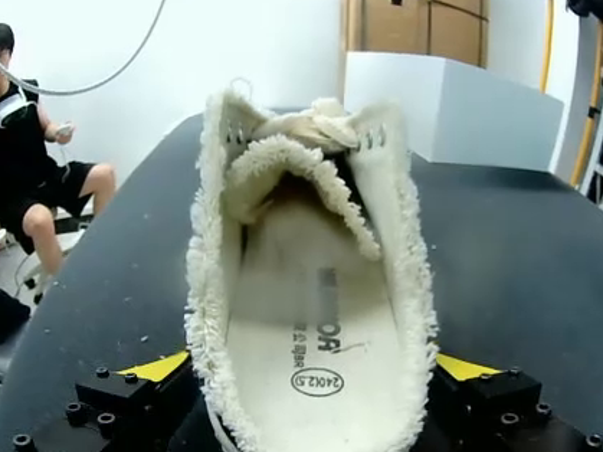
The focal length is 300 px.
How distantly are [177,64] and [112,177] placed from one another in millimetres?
629

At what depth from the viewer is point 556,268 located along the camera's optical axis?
0.18m

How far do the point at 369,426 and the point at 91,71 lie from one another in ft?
5.78

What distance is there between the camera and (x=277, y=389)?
0.08 meters

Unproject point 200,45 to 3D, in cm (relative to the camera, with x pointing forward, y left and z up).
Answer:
(122.3, 48.6, 87.8)

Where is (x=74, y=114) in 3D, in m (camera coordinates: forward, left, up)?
(1.229, 1.230, 0.634)

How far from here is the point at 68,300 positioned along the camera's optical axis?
0.15 meters

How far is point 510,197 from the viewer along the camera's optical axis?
294 mm

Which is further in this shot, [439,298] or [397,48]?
[397,48]

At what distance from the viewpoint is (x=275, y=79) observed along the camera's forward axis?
137.2cm

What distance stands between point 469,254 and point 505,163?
300 millimetres

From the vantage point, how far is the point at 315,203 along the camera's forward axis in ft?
0.46

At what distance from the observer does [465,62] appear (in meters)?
1.29

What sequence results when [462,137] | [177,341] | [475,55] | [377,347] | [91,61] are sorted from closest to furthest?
[377,347], [177,341], [462,137], [91,61], [475,55]

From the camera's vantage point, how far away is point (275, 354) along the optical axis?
93 millimetres

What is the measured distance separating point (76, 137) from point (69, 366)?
1.74 m

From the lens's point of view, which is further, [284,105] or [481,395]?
[284,105]

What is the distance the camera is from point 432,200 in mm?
272

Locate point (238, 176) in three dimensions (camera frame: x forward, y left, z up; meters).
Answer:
(0.114, 0.024, 0.019)

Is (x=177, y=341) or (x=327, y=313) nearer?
(x=327, y=313)

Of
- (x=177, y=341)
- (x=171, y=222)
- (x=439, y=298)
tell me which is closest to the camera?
(x=177, y=341)

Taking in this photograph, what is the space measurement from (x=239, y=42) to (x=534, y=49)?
143.3 centimetres

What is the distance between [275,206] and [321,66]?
145.0 cm
